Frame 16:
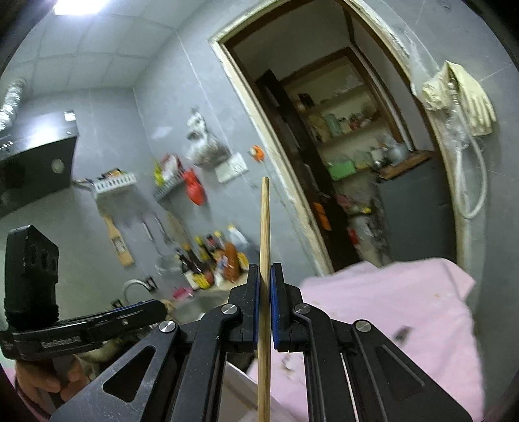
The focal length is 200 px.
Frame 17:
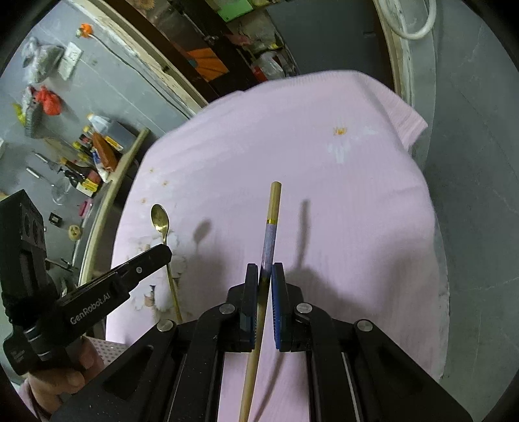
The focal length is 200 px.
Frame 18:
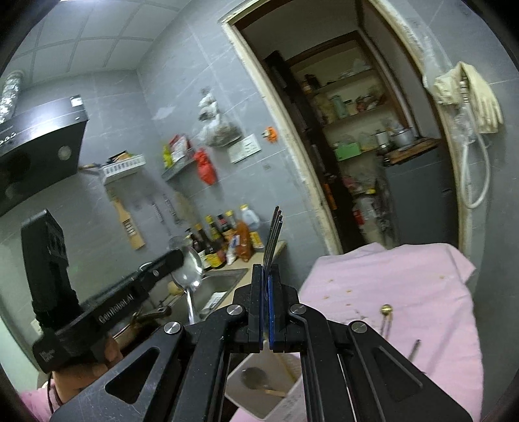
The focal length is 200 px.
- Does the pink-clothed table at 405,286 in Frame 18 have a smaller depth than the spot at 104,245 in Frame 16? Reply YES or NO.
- YES
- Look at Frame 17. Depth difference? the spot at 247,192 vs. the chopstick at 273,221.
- 7.7 cm
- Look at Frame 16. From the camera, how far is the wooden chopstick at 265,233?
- 14.0 cm
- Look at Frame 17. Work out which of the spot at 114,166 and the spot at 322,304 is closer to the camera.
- the spot at 322,304
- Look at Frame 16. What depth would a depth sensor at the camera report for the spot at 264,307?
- 10.2 cm
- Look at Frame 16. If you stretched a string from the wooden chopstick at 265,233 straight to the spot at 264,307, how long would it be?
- 5.4 cm
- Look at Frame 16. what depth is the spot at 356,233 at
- 158.9 cm
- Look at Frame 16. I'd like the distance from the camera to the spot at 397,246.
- 97.9 cm
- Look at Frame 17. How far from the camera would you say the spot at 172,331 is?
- 6.1 cm
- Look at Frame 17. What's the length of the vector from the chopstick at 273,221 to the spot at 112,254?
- 75.2 cm
